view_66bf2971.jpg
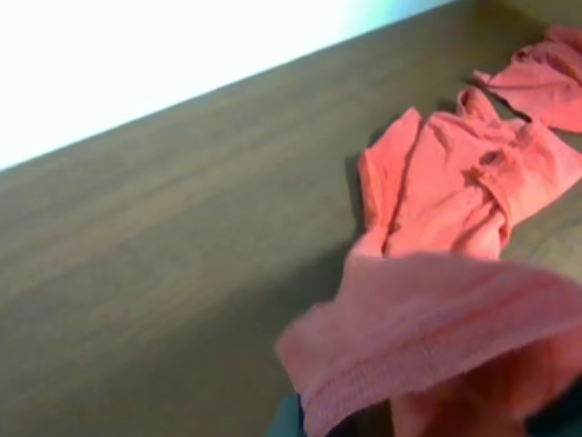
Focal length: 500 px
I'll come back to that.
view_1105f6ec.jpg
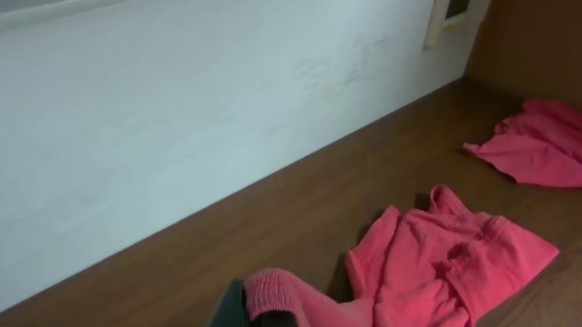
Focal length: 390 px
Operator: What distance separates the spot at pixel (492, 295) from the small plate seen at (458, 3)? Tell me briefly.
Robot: Around 59.5 centimeters.
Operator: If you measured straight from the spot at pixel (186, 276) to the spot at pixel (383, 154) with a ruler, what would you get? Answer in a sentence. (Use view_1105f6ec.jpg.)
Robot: The distance is about 44.5 centimeters.
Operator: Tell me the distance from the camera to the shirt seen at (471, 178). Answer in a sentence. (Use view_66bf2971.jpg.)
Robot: The shirt seen at (471, 178) sits about 54.8 centimeters away.
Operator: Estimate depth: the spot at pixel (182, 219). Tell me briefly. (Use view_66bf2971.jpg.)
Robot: 49.6 centimeters, roughly.
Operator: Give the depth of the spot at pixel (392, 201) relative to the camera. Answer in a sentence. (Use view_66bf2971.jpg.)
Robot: It's 52.4 centimeters away.
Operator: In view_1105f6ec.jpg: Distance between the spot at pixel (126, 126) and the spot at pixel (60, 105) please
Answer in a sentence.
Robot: The distance is about 8.7 centimeters.
